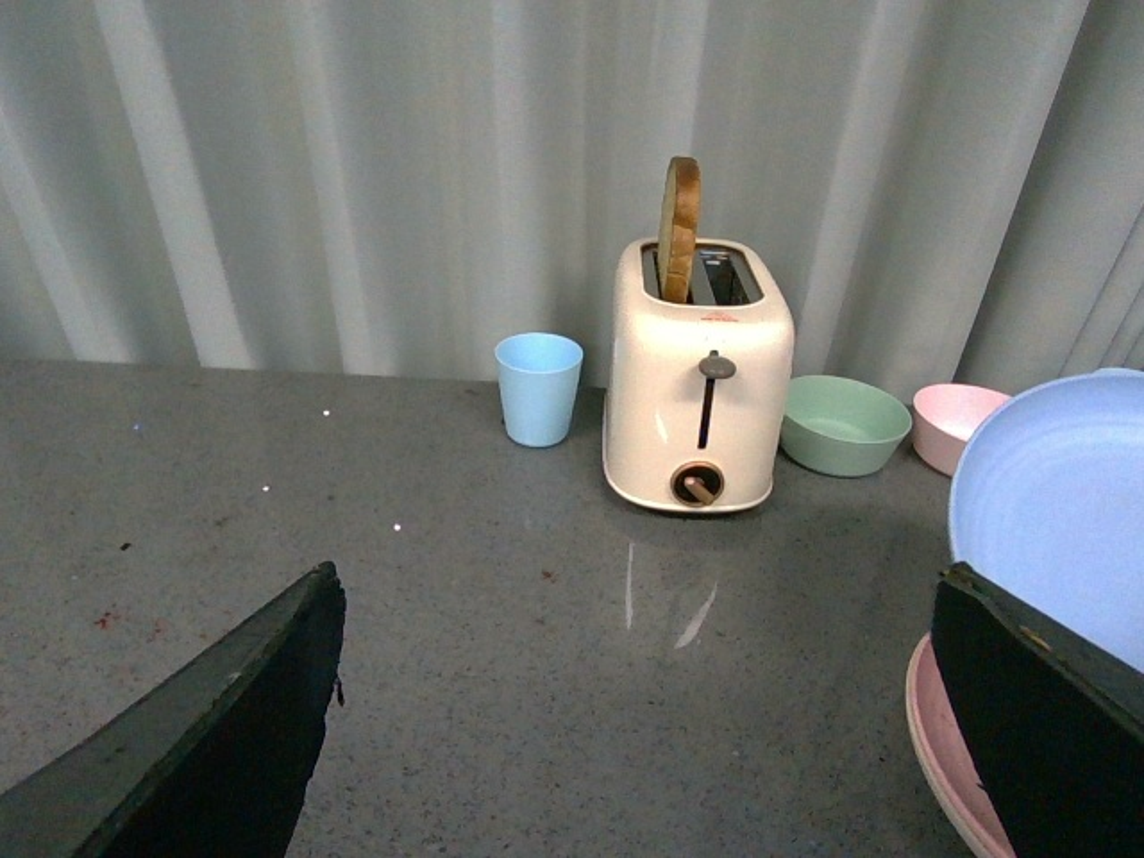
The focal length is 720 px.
From the camera's viewpoint, the farther of the pink plate at <939, 746> and the toaster at <701, 367> is the toaster.
The real-world width of the toaster at <701, 367> is close to 0.128 m.
The real-world distance between the pink plate at <939, 746> and the toaster at <701, 367> is approximately 0.259 m.
